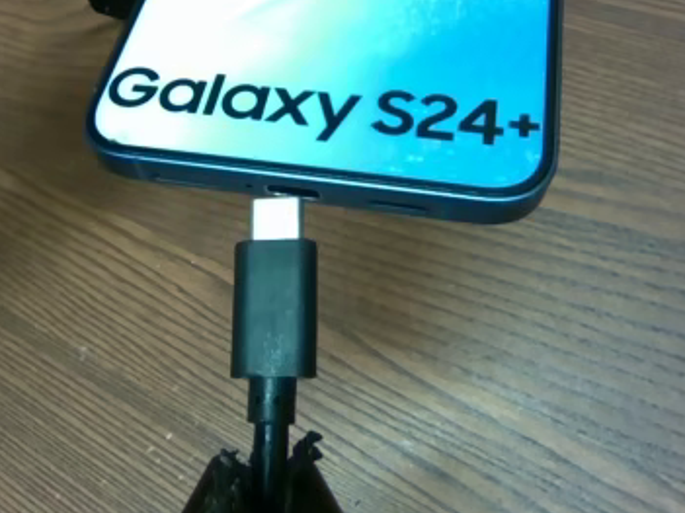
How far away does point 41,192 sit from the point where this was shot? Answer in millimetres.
Its depth is about 353 millimetres.

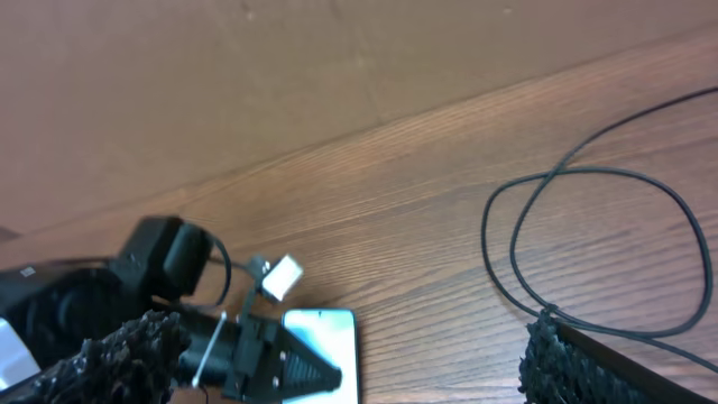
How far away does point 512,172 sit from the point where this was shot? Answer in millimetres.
Its depth is about 444 millimetres.

